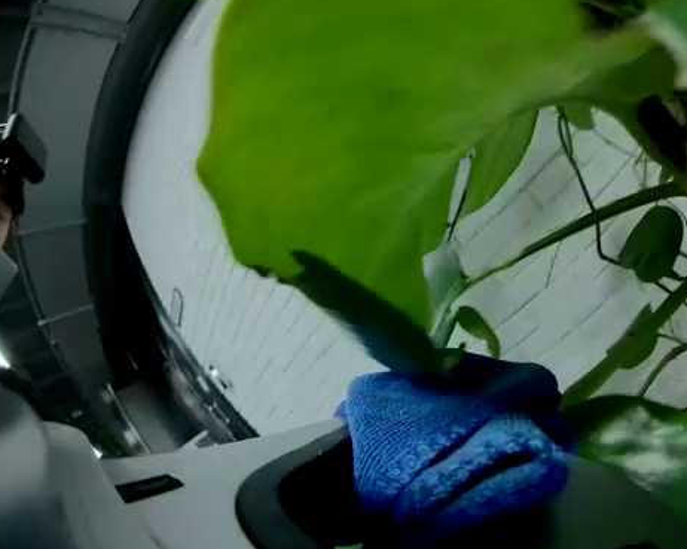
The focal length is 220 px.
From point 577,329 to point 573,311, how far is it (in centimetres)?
5.2

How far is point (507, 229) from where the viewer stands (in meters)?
0.413

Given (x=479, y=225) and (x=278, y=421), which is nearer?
(x=479, y=225)

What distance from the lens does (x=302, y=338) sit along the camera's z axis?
765mm

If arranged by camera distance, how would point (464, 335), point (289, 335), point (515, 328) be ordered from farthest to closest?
point (289, 335) → point (464, 335) → point (515, 328)

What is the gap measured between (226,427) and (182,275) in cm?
165.2

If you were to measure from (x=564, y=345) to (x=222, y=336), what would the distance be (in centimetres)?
131.5

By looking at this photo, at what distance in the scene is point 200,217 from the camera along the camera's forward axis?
0.944 metres

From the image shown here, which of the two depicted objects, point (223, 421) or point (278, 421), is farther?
point (223, 421)

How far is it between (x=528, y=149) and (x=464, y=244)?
263 mm

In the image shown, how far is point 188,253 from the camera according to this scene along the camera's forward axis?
1.049 meters

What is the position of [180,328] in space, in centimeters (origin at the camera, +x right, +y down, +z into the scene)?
(-103.5, 30.6, 129.0)

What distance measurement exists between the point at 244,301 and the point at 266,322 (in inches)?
5.22

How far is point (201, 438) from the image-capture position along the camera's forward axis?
2.355 meters

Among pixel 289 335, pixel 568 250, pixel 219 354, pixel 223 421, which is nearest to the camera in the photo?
pixel 568 250

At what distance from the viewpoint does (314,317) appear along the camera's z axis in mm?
718

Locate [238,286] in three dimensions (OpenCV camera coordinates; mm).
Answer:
(-415, 41, 881)

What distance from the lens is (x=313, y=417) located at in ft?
2.778

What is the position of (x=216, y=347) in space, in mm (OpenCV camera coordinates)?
(-672, 359, 1098)

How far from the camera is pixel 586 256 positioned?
32.7 centimetres

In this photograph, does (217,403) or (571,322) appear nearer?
(571,322)

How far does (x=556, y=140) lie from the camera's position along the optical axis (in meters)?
0.323

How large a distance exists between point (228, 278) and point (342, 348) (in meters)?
0.560
